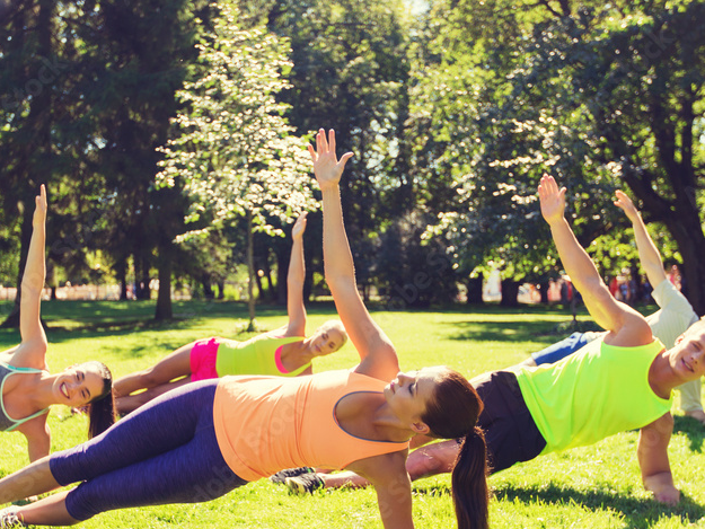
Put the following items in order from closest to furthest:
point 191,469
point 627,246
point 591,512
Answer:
point 191,469, point 591,512, point 627,246

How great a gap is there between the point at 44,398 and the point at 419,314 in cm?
2678

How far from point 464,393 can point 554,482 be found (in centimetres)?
271

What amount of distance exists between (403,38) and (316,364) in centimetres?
2967

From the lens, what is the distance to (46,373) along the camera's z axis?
485cm

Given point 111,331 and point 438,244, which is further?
point 438,244

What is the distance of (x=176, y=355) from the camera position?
7.05m

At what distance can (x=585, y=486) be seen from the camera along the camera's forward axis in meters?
5.55

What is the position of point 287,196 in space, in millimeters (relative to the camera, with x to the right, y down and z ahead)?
(-1651, -1682, 19023)

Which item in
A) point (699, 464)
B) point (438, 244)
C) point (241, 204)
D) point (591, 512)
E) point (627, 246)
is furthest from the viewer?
point (438, 244)

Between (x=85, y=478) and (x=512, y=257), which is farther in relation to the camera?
(x=512, y=257)

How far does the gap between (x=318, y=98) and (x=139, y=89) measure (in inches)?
562

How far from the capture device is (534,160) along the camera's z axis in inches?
739

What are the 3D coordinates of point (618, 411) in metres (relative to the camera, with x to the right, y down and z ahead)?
(1.72, 0.95, 5.01)

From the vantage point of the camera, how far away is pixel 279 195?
18948 millimetres

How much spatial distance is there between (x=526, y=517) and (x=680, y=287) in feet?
89.7

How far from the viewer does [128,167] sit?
64.7 feet

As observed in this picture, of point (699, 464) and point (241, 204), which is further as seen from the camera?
point (241, 204)

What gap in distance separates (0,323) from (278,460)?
21.6 metres

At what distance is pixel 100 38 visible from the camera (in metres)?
21.2

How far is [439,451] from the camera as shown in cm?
549

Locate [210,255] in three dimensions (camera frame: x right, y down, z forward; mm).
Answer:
(-4239, -266, 22395)

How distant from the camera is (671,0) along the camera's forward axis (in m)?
18.9
